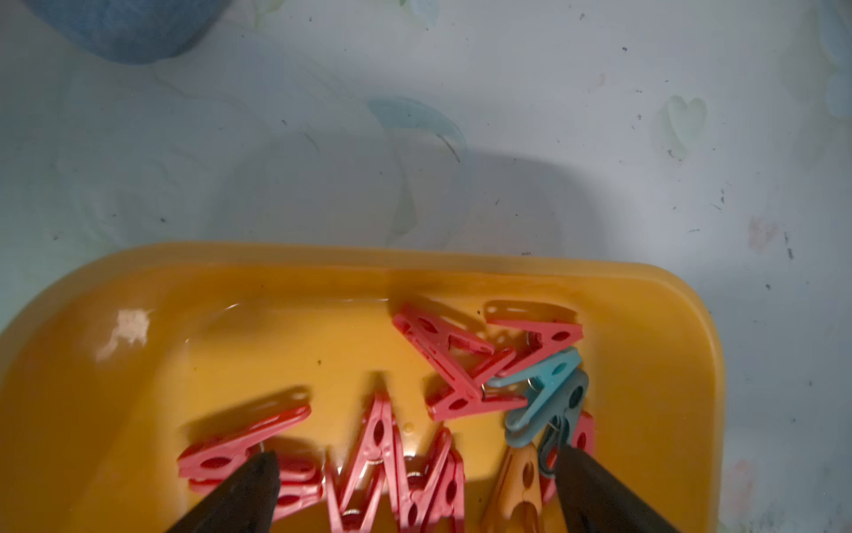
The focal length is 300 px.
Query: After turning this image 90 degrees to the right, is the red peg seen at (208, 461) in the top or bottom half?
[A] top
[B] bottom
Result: [A] top
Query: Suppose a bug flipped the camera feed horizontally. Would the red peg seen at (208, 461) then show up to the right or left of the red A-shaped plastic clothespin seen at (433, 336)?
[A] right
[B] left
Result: [A] right
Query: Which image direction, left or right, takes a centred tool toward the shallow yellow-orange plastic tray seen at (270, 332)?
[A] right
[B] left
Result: [B] left
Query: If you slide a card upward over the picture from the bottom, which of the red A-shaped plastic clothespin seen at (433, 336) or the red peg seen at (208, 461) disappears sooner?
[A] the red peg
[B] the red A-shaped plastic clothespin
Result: [A] the red peg
